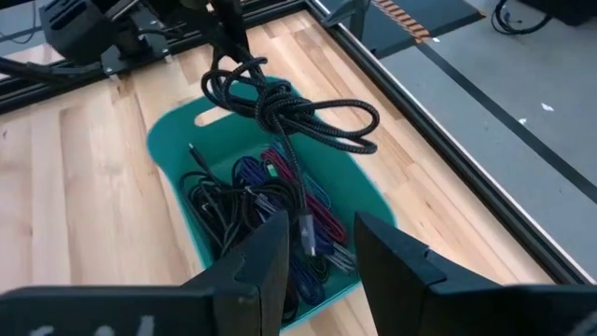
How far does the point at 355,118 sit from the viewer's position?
49.9 cm

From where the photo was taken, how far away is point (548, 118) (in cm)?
149.9

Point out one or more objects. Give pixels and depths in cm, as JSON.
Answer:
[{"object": "bin", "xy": [173, 145], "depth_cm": 37.9}]

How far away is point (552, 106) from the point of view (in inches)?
60.32

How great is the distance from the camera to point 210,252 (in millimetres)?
346

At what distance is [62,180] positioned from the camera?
46.7cm

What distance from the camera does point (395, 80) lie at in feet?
1.73

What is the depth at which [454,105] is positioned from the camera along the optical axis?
5.171 ft

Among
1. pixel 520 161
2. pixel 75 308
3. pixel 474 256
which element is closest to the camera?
pixel 75 308

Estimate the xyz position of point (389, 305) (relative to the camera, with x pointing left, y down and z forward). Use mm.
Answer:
(-24, 34, 77)

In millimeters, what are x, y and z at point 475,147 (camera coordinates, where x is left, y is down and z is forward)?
(-848, -108, 1434)

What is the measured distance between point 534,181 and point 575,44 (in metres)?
1.06

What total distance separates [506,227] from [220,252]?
1.183 feet

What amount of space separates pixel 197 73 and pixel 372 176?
38.3cm

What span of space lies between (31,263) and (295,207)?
36.1cm

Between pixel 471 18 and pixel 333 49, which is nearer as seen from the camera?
pixel 333 49

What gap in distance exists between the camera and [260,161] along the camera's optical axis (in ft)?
1.44

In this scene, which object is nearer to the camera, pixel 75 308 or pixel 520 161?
pixel 75 308
